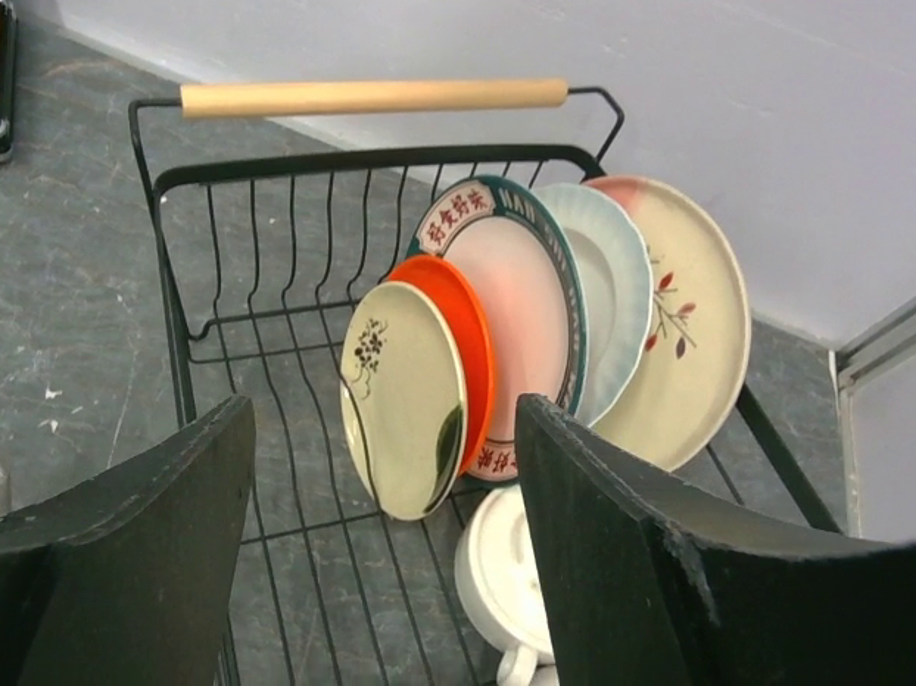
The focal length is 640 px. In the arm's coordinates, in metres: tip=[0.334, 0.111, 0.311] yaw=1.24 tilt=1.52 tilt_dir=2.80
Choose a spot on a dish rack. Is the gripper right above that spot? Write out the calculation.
Dish rack: pixel (361, 579)
Spot straight below the gripper: (300, 644)
Gap right in the image ≈ 0.037 m
Gap up in the image ≈ 0.040 m
Image right, in the arm's axes = (cos(yaw), sin(yaw)) = (cos(1.24), sin(1.24)) = (0.325, 0.946)
Image up, in the arm's axes = (-sin(yaw), cos(yaw)) = (-0.946, 0.325)
Move = gap right × image right + gap up × image up = 0.037 × (0.325, 0.946) + 0.040 × (-0.946, 0.325) = (-0.026, 0.048) m
New position = tip + move = (0.334, 0.111) + (-0.026, 0.048) = (0.308, 0.159) m
Distance to move = √((-0.026)² + 0.048²) = 0.055 m
Lined up (within 0.02 m)? 0.055 ≥ 0.02, so no
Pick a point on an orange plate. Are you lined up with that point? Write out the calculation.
Orange plate: pixel (423, 270)
Spot straight below the gripper: (300, 644)
Gap right in the image ≈ 0.056 m
Gap up in the image ≈ 0.207 m
Image right, in the arm's axes = (cos(yaw), sin(yaw)) = (cos(1.24), sin(1.24)) = (0.325, 0.946)
Image up, in the arm's axes = (-sin(yaw), cos(yaw)) = (-0.946, 0.325)
Move = gap right × image right + gap up × image up = 0.056 × (0.325, 0.946) + 0.207 × (-0.946, 0.325) = (-0.178, 0.120) m
New position = tip + move = (0.334, 0.111) + (-0.178, 0.120) = (0.156, 0.231) m
Distance to move = √((-0.178)² + 0.120²) = 0.215 m
Lined up (within 0.02 m)? 0.215 ≥ 0.02, so no
